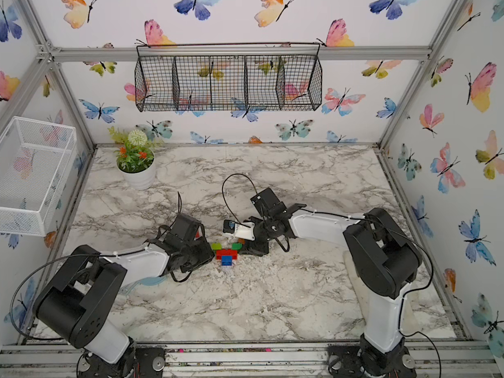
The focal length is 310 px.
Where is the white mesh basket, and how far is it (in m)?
(23, 177), 0.884 m
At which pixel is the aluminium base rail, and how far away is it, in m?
(444, 362), 0.770 m
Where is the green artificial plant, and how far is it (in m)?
(135, 153), 0.988 m
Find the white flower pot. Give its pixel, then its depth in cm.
(140, 180), 104.6 cm
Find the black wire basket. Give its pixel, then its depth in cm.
(233, 76), 99.0 cm
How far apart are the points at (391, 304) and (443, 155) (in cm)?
61.6
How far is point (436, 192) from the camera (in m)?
0.956
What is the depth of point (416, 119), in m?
1.069
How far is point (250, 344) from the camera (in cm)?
79.1
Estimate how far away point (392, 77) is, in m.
1.023
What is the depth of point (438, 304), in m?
0.849
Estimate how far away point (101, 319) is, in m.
0.475
